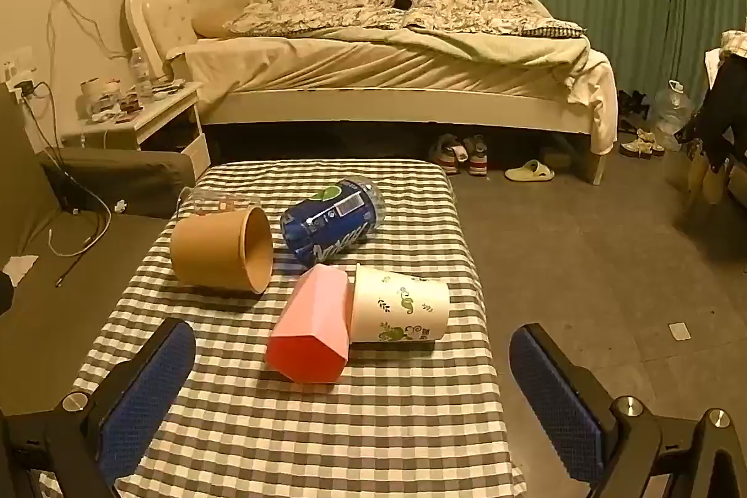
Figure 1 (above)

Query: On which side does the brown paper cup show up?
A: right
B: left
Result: B
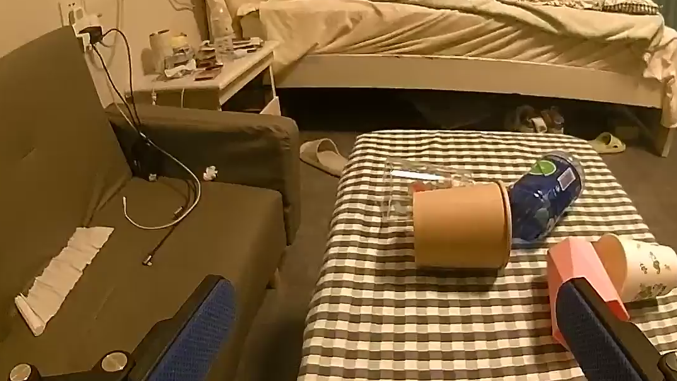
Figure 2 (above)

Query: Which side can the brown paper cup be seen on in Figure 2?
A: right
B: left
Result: A
